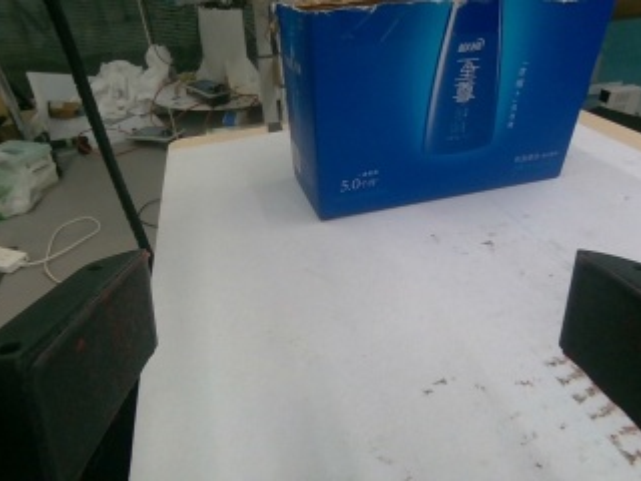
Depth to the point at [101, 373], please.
Maybe 0.07 m.
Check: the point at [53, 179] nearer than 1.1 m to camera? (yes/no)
No
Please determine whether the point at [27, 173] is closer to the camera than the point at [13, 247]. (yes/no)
No
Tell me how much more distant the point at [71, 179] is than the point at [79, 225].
by 0.54 m
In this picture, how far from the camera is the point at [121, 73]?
It's about 3.61 m away.
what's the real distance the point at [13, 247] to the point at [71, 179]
It's about 0.76 m.
